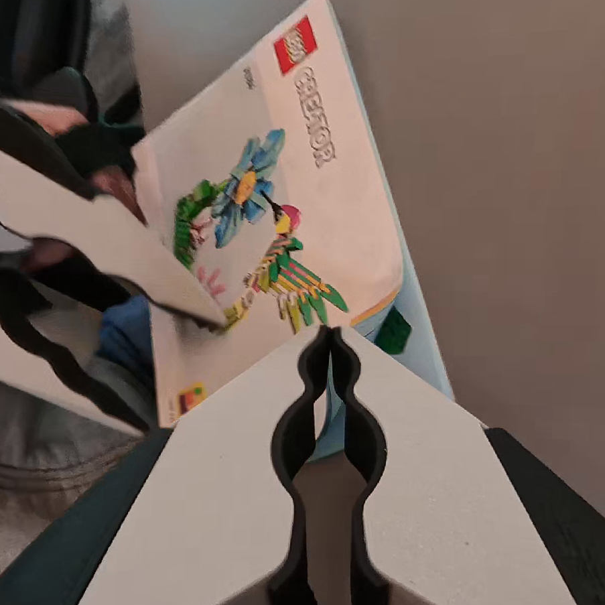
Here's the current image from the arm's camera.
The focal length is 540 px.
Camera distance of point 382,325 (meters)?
0.190 m
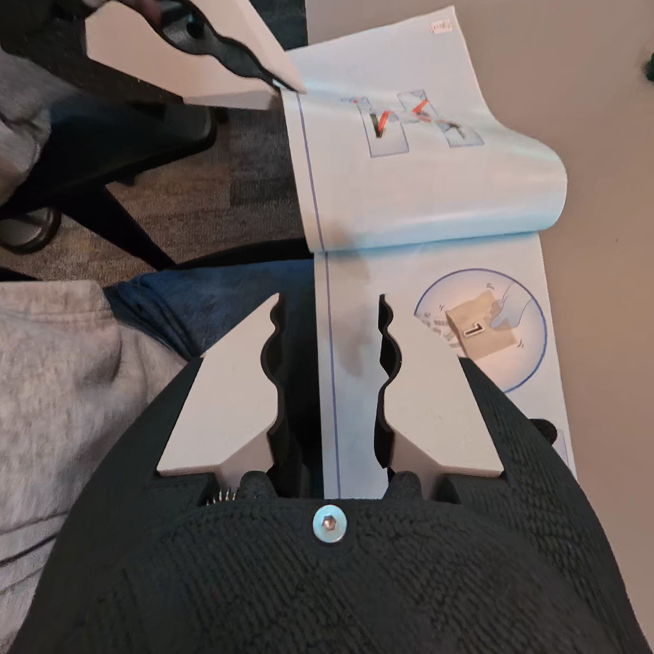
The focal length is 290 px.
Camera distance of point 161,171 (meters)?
1.014 m
